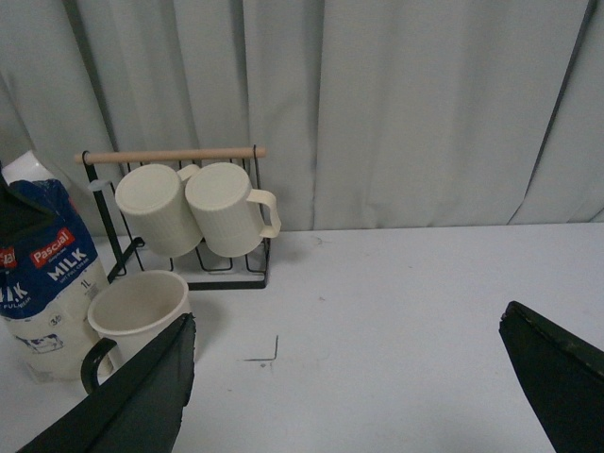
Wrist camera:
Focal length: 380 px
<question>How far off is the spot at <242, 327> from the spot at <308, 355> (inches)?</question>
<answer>3.5 in</answer>
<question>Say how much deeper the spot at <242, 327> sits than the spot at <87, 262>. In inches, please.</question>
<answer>Roughly 3.3 in farther from the camera.</answer>
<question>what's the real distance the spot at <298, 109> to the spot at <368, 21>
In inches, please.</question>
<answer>roughly 5.4 in</answer>
